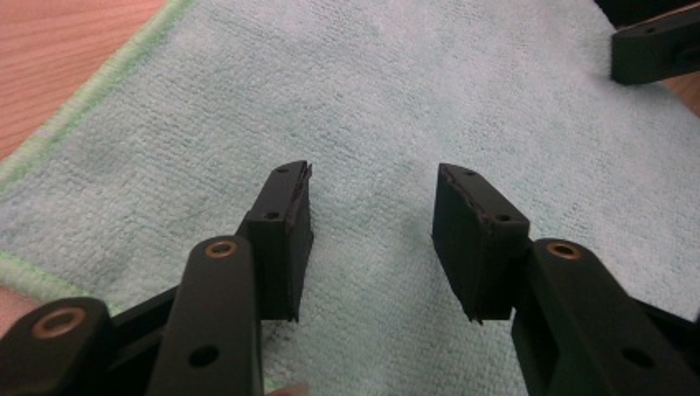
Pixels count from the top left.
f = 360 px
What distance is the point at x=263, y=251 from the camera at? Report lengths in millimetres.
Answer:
About 70 mm
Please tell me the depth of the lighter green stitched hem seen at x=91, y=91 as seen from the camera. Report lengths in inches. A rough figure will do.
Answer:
About 4 in
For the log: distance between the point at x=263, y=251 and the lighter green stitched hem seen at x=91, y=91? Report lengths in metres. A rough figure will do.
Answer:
About 0.08 m
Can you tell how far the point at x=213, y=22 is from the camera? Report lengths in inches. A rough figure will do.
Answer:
About 5 in
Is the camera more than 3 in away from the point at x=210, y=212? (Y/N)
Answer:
Y
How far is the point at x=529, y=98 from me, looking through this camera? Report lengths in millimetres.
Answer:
About 146 mm
